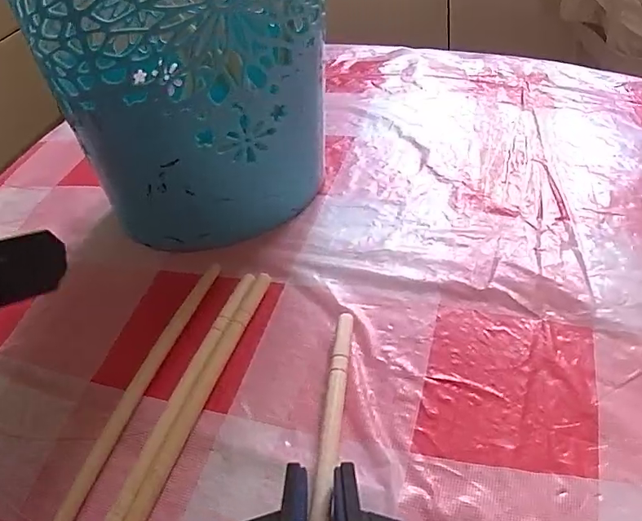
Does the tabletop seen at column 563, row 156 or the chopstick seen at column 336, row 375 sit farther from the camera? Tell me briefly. The tabletop, by depth.
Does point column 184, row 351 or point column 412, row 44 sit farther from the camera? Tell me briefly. Point column 412, row 44, by depth.
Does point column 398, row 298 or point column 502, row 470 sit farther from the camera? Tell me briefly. Point column 398, row 298, by depth.
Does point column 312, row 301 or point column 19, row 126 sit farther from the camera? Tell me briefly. Point column 19, row 126, by depth.
